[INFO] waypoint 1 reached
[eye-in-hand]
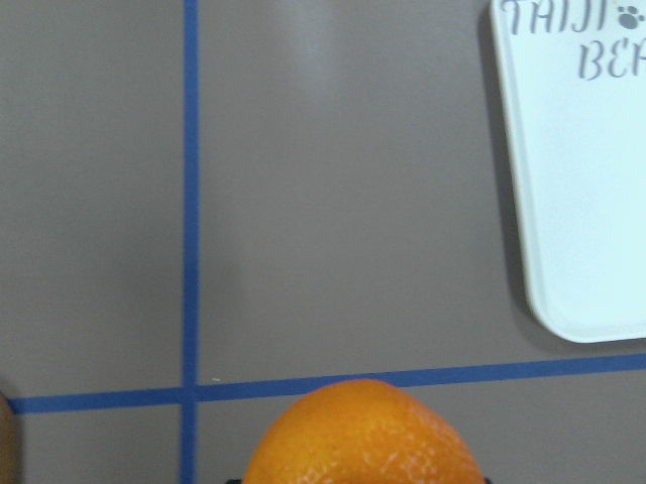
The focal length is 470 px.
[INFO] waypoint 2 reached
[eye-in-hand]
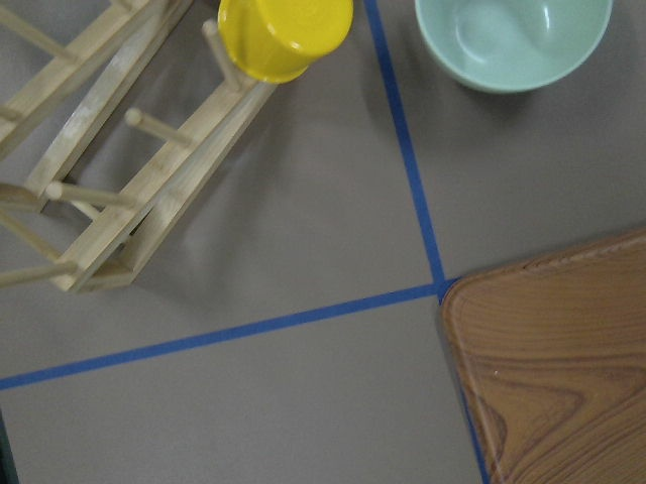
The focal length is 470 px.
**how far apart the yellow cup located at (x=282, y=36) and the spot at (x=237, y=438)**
31.7 cm

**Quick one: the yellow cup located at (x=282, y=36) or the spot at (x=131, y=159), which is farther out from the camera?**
the spot at (x=131, y=159)

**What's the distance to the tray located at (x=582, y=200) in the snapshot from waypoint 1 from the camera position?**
31.5 cm

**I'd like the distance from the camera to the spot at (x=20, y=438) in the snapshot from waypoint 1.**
27.8 cm

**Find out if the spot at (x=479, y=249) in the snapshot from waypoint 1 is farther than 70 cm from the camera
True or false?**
false

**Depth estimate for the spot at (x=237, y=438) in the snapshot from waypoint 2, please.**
39.9 cm

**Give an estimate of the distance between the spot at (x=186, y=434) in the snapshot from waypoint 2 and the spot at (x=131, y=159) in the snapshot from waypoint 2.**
24.0 cm

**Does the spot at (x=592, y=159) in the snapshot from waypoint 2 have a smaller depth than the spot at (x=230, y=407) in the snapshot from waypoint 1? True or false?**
false

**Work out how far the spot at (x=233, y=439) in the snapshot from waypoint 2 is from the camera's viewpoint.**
39.9 cm

